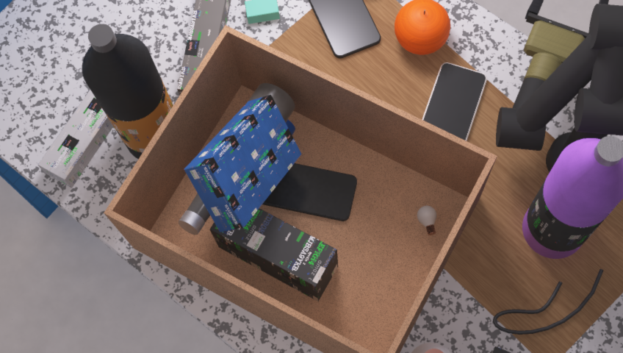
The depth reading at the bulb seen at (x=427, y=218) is 4.3 feet.
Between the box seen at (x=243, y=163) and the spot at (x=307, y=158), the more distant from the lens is the spot at (x=307, y=158).
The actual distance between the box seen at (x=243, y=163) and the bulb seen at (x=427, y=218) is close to 1.0 feet.
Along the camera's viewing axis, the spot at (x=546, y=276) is 4.2 feet out.
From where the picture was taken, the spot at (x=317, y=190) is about 4.4 feet away.
